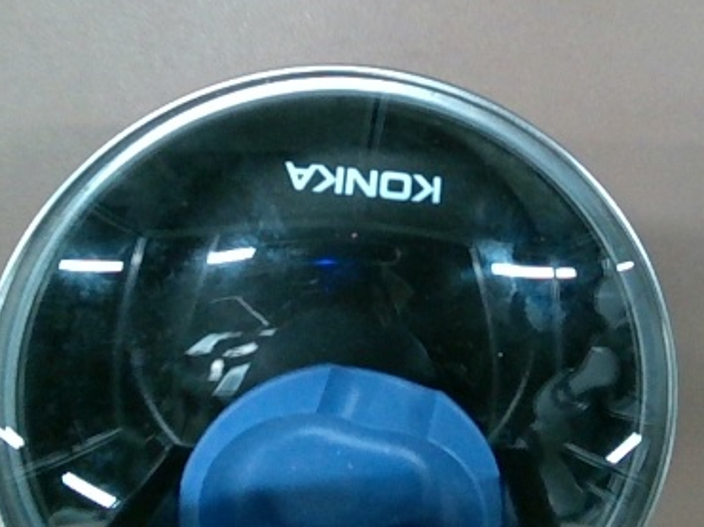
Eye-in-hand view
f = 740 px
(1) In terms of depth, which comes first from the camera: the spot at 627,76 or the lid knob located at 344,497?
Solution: The lid knob located at 344,497
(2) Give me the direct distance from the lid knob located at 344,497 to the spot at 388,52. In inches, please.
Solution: ~6.6 in
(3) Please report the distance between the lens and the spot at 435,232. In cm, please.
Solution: ~18.1 cm
